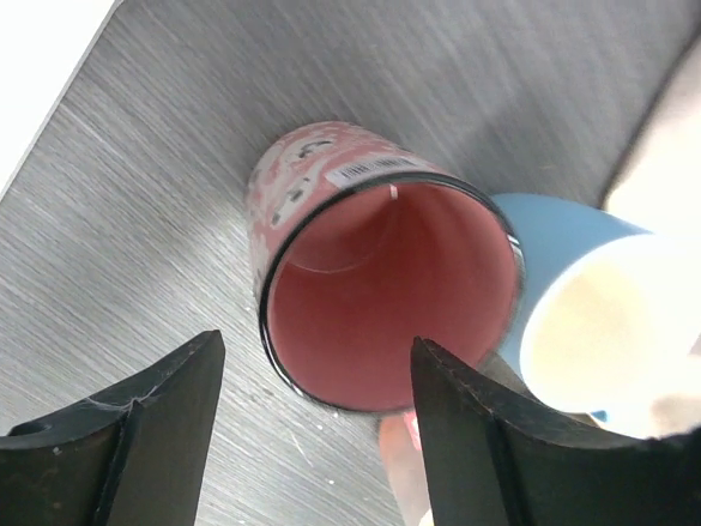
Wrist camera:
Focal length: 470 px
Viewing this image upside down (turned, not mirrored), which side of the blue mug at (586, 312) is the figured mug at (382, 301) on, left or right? right
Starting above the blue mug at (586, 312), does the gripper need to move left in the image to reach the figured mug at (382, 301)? yes
